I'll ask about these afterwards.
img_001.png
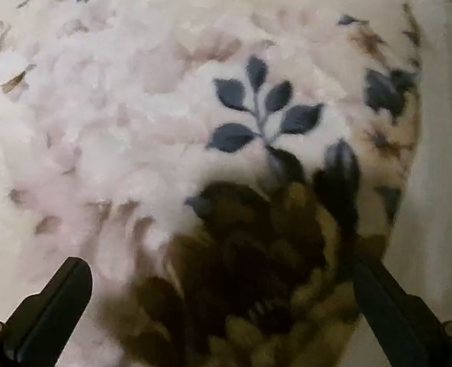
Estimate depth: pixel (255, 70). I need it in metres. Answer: 0.175 metres
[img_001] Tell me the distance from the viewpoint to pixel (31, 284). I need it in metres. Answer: 0.146 metres
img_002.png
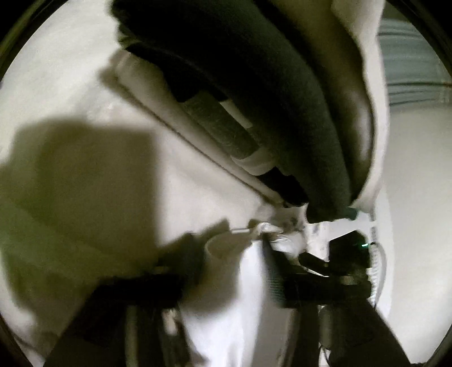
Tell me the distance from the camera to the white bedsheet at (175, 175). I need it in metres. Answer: 0.118 metres
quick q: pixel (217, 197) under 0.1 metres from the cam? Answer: No
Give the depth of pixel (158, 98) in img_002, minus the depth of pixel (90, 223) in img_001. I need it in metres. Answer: -0.060 metres
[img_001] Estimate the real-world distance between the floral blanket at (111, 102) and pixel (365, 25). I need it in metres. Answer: 0.169 metres
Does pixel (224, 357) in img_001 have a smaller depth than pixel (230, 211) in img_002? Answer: Yes
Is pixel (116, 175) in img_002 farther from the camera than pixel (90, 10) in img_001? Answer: No
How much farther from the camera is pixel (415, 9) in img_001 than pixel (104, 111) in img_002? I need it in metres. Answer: 0.120 metres
